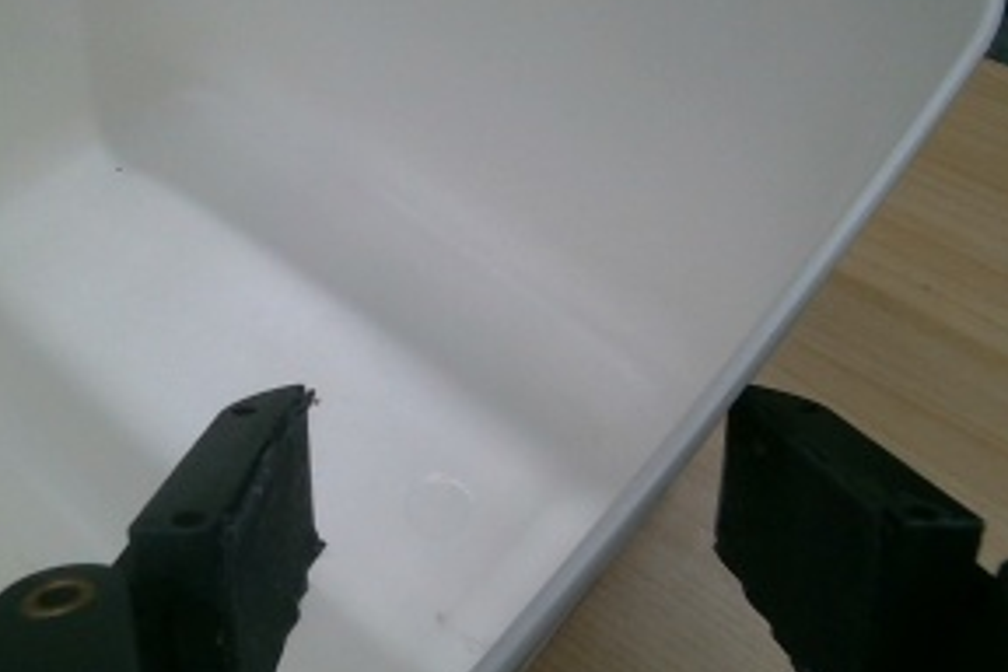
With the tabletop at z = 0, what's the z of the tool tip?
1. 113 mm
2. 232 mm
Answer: 1
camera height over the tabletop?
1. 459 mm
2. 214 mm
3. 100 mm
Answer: 2
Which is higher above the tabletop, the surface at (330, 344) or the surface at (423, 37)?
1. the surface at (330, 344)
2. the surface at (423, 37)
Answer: 2
